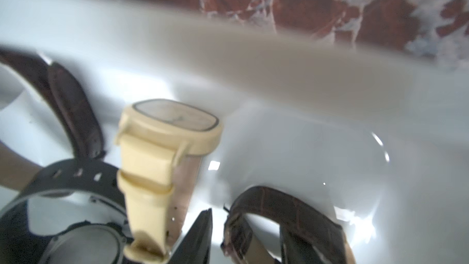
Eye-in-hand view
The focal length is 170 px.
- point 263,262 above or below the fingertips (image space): Below
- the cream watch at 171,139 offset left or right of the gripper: 0.02 metres to the left
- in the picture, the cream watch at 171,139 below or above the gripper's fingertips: Above
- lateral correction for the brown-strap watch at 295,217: Right
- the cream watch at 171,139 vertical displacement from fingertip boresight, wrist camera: 0.06 metres up
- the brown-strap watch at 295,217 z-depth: 0.08 metres
